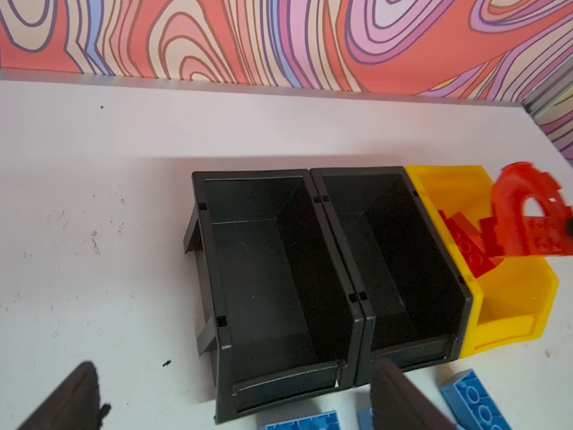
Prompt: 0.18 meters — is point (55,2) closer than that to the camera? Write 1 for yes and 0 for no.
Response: 0

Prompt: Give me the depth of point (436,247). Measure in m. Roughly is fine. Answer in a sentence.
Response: Relative to the camera, point (436,247) sits at a depth of 0.38 meters.

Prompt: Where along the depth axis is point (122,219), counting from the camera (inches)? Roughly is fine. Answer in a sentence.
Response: The camera is separated from point (122,219) by 14 inches.

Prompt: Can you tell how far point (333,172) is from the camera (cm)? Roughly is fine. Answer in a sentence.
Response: Point (333,172) appears at a camera distance of 38 centimeters.

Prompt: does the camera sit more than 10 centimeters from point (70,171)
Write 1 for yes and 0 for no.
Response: 1

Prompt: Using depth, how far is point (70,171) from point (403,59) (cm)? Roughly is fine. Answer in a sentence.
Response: The estimated distance from point (403,59) to point (70,171) is 54 centimeters.

